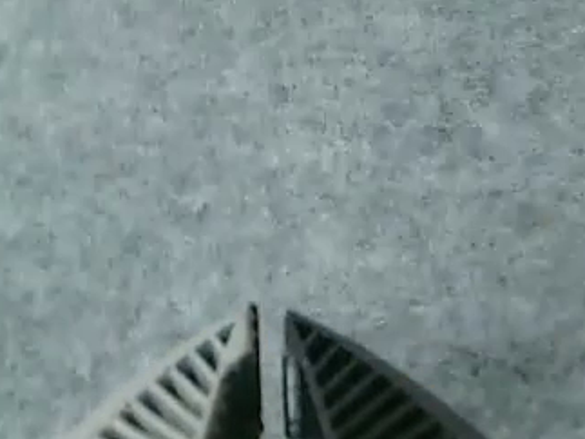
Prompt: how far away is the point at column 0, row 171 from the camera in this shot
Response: 233 mm.

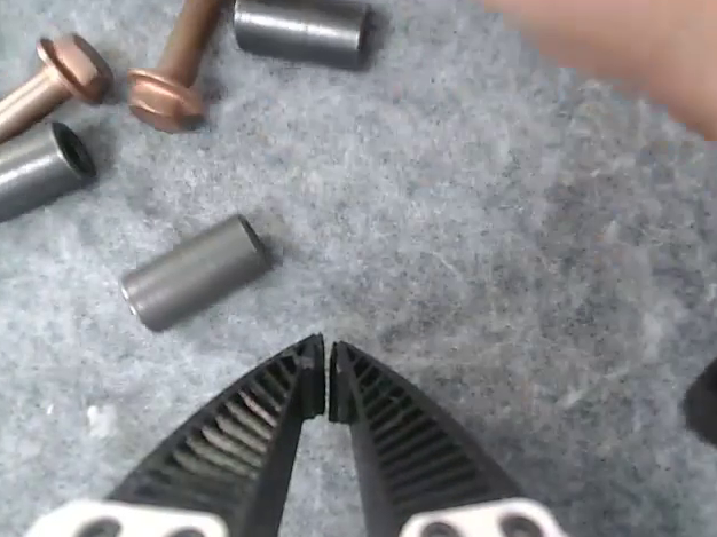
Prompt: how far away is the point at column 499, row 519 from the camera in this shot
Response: 76 mm.

